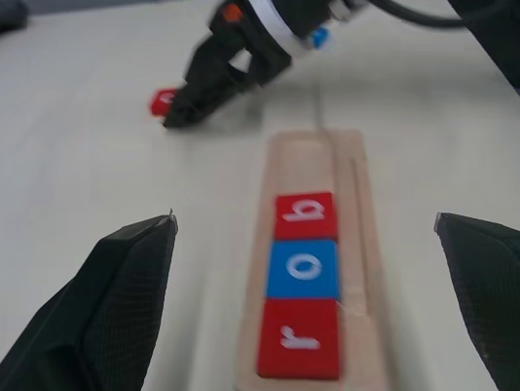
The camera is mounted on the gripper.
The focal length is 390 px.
estimated depth of the blue tile at column 303, row 271	7 in
